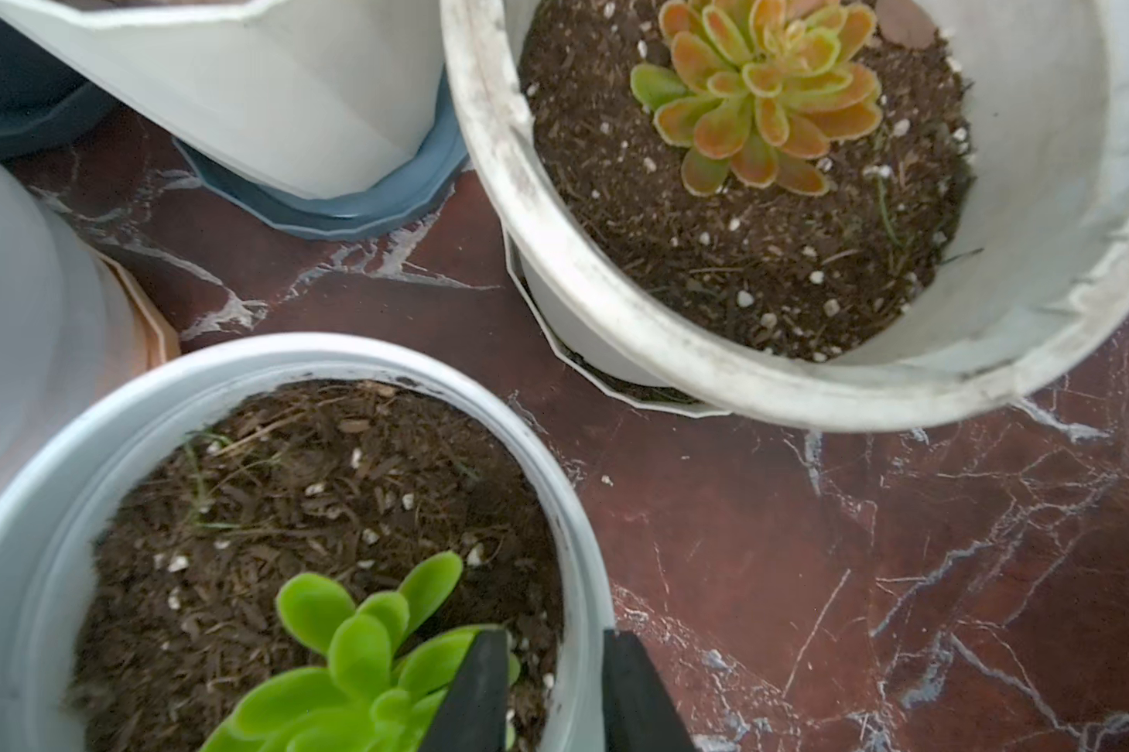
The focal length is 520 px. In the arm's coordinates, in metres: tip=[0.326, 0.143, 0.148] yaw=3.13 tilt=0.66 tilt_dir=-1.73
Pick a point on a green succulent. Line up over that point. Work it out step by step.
Green succulent: pixel (337, 675)
Spot straight below the gripper: (536, 595)
Error right in the picture ≈ -0.043 m
Error up in the picture ≈ -0.007 m
Picture right, in the arm's axes = (cos(yaw), sin(yaw)) = (cos(3.13), sin(3.13)) = (-1.000, 0.012)
Picture up, in the arm's axes = (-sin(yaw), cos(yaw)) = (-0.012, -1.000)
Move = error right × picture right + error up × picture up = -0.043 × (-1.000, 0.012) + (-0.007) × (-0.012, -1.000) = (0.043, 0.006) m
New position = tip + move = (0.326, 0.143) + (0.043, 0.006) = (0.369, 0.149) m
Length of the move = √(0.043² + 0.006²) = 0.043 m
Already lined up (within 0.02 m)? 0.043 ≥ 0.02, so no
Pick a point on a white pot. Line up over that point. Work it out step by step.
White pot: pixel (63, 482)
Spot straight below the gripper: (536, 595)
Error right in the picture ≈ -0.104 m
Error up in the picture ≈ 0.029 m
Picture right, in the arm's axes = (cos(yaw), sin(yaw)) = (cos(3.13), sin(3.13)) = (-1.000, 0.012)
Picture up, in the arm's axes = (-sin(yaw), cos(yaw)) = (-0.012, -1.000)
Move = error right × picture right + error up × picture up = -0.104 × (-1.000, 0.012) + 0.029 × (-0.012, -1.000) = (0.104, -0.030) m
New position = tip + move = (0.326, 0.143) + (0.104, -0.030) = (0.430, 0.113) m
Length of the move = √(0.104² + (-0.030)²) = 0.108 m
Already lined up (within 0.02 m)? 0.108 ≥ 0.02, so no
